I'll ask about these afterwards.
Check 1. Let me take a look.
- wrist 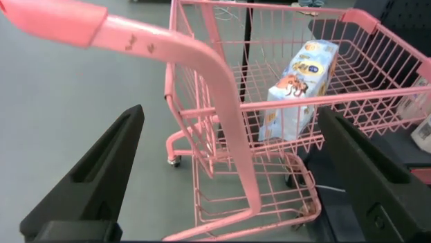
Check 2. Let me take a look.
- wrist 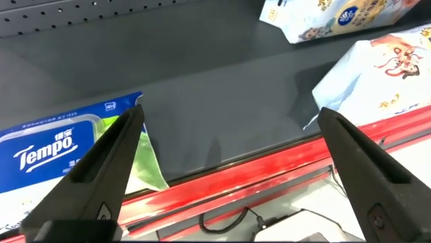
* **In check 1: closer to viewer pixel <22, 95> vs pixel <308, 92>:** pixel <308, 92>
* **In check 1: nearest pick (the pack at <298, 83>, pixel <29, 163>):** the pack at <298, 83>
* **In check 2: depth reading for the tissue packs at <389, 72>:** 24.0cm
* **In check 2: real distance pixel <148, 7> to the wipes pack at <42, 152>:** 28.3cm
